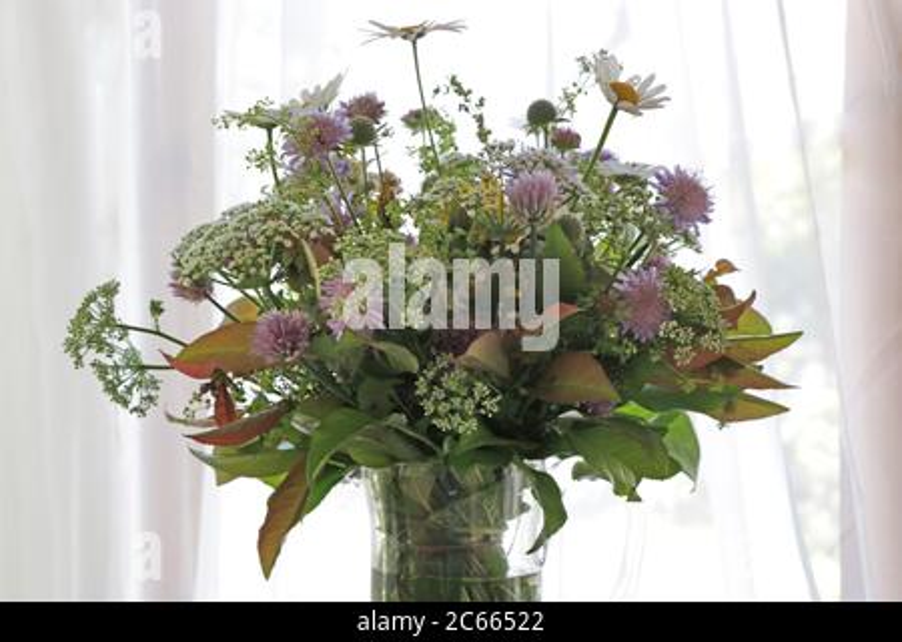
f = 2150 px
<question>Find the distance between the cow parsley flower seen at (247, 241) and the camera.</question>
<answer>roughly 115.8cm</answer>
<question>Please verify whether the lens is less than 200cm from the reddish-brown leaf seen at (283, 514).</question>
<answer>yes</answer>
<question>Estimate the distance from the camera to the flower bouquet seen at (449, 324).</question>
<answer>roughly 115.1cm</answer>
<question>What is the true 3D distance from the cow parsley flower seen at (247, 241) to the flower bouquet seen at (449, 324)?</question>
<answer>roughly 11.8cm</answer>
